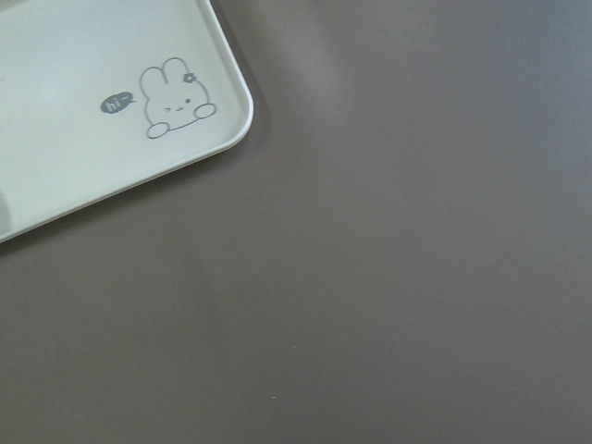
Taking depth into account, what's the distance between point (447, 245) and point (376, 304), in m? 0.067 m
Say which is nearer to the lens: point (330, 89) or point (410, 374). point (410, 374)
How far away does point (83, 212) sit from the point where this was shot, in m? 0.336 m
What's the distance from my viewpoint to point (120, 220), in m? 0.333 m
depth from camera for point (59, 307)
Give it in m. 0.322 m
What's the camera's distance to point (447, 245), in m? 0.310 m
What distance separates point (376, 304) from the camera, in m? 0.305 m
